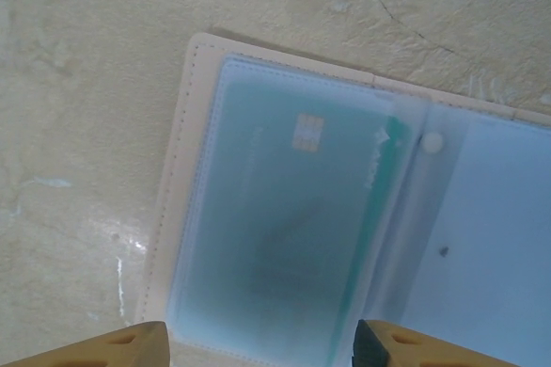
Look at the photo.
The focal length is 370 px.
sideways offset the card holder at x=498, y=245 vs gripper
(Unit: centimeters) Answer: right: 7.3
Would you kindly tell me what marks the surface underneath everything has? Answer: It has pale scuffs and thin, dark crack-like lines.
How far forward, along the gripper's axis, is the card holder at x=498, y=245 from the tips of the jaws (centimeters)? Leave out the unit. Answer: 2.9
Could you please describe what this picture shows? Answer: An open, pale holder with clear plastic pockets, one containing a greenish card, lies on a worn beige surface, with the tips of a gripper at the bottom edge.
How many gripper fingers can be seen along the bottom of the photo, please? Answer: Two gripper fingers can be seen.
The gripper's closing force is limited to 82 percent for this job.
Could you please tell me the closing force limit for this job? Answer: 82 percent
